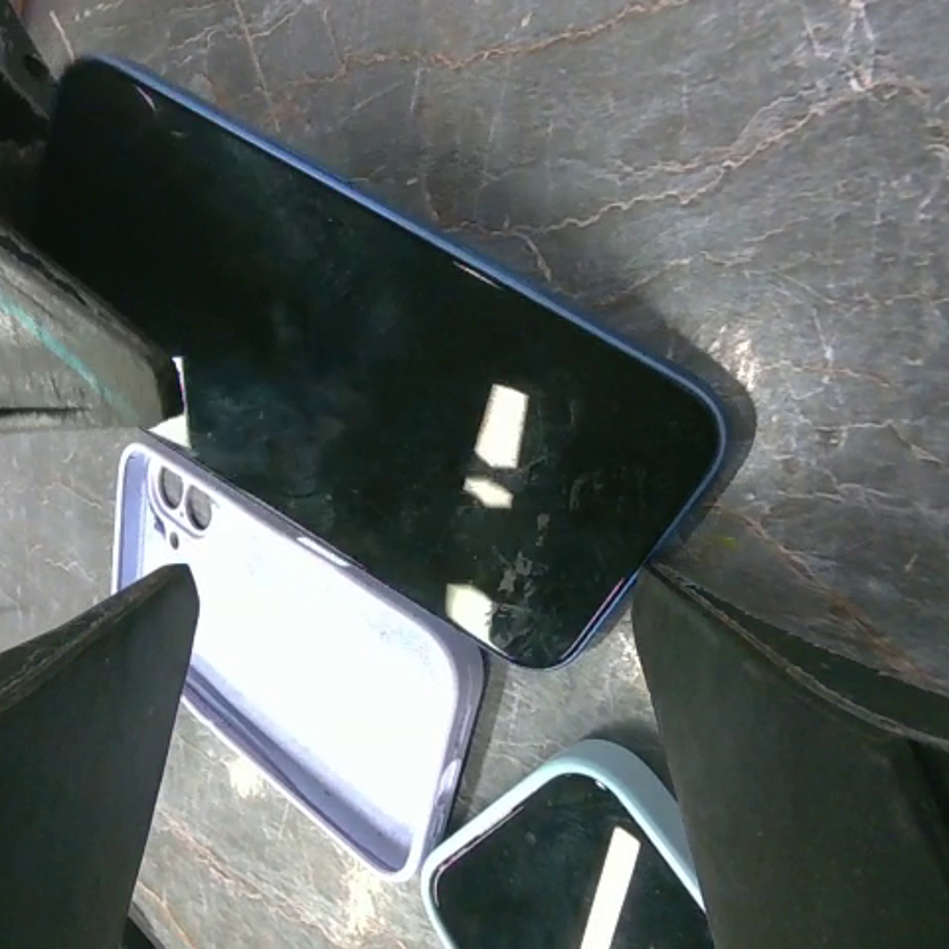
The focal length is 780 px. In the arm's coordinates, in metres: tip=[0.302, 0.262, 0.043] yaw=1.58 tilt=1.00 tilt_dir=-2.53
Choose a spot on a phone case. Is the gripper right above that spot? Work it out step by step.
Phone case: pixel (598, 760)
Going straight down, the gripper lands at: (483, 565)
Error right in the picture ≈ 0.028 m
Error up in the picture ≈ -0.036 m
Picture right, in the arm's axes = (cos(yaw), sin(yaw)) = (cos(1.58), sin(1.58)) = (-0.009, 1.000)
Picture up, in the arm's axes = (-sin(yaw), cos(yaw)) = (-1.000, -0.009)
Move = error right · picture right + error up · picture up = 0.028 · (-0.009, 1.000) + (-0.036) · (-1.000, -0.009) = (0.036, 0.028) m
Target = tip + move = (0.302, 0.262) + (0.036, 0.028) = (0.338, 0.290) m
Length of the move = √(0.036² + 0.028²) = 0.046 m
Lined up (within 0.02 m)? 0.046 ≥ 0.02, so no
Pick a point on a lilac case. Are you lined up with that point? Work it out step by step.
Lilac case: pixel (325, 677)
Going straight down, the gripper lands at: (483, 565)
Error right in the picture ≈ -0.064 m
Error up in the picture ≈ -0.043 m
Picture right, in the arm's axes = (cos(yaw), sin(yaw)) = (cos(1.58), sin(1.58)) = (-0.009, 1.000)
Picture up, in the arm's axes = (-sin(yaw), cos(yaw)) = (-1.000, -0.009)
Move = error right · picture right + error up · picture up = -0.064 · (-0.009, 1.000) + (-0.043) · (-1.000, -0.009) = (0.044, -0.064) m
Target = tip + move = (0.302, 0.262) + (0.044, -0.064) = (0.346, 0.198) m
Length of the move = √(0.044² + (-0.064)²) = 0.078 m
Lined up (within 0.02 m)? 0.078 ≥ 0.02, so no
